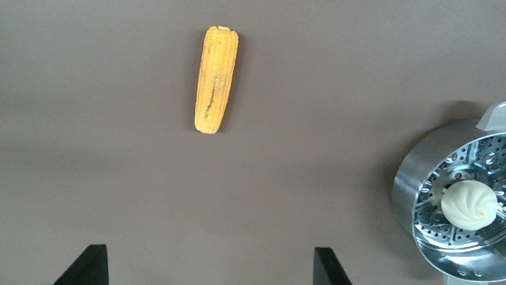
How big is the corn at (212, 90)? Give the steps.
True size ≈ 15.2 cm
Edges: (206, 132), (223, 28)
Apparent size = √((223 - 206)² + (132 - 28)²) = 105 px
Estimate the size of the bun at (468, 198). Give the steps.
True size ≈ 7.9 cm
Edges: (468, 180), (468, 230)
Apparent size = 230 - 180 = 50 px
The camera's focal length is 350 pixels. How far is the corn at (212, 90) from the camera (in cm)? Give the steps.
Depth = focal length × true size / apparent size = 350 × 15.2 / 105 = 50.7 cm
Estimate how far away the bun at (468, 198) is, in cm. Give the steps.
Depth = focal length × true size / apparent size = 350 × 7.9 / 50 = 55.3 cm
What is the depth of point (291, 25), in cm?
51.1
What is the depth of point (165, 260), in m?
0.625
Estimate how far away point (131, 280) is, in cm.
63.9
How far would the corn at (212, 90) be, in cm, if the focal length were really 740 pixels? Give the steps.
Depth = focal length × true size / apparent size = 740 × 15.2 / 105 = 107.1 cm
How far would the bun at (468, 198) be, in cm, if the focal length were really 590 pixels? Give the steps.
Depth = focal length × true size / apparent size = 590 × 7.9 / 50 = 93.2 cm
